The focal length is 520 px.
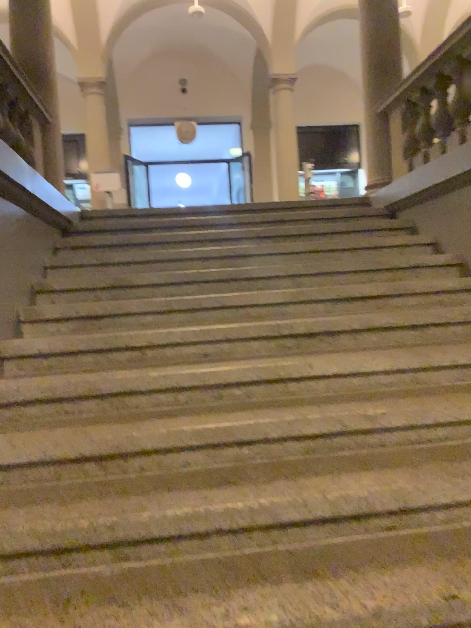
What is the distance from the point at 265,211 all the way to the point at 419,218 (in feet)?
4.06

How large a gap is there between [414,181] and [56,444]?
2852 mm

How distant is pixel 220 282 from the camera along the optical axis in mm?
3141

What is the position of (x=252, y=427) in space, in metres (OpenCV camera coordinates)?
(0.07, 0.44, 1.91)

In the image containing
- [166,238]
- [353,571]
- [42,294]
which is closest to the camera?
[353,571]

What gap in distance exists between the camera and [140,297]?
2.97m

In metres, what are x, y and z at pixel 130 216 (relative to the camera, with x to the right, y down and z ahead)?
(-0.87, -0.76, 4.36)

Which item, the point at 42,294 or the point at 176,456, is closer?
the point at 176,456

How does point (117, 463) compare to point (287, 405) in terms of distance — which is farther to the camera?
point (287, 405)

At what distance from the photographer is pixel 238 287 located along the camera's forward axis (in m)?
3.07

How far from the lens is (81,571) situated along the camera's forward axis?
1450mm

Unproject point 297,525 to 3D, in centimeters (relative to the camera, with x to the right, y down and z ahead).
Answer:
(19, 68, 163)

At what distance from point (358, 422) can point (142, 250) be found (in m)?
2.15

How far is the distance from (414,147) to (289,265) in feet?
6.24

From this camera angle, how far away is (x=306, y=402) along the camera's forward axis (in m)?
2.09

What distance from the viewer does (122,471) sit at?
1.79 meters

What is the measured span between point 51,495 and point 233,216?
2909mm

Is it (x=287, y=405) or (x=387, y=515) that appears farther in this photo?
(x=287, y=405)

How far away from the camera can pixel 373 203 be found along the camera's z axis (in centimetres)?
423

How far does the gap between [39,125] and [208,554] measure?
13.5 feet

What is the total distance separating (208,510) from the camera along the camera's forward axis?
156 cm

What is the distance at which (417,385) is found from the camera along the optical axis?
85.9 inches

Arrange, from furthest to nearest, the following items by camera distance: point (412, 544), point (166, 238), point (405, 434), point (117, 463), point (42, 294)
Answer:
point (166, 238) > point (42, 294) > point (405, 434) > point (117, 463) > point (412, 544)
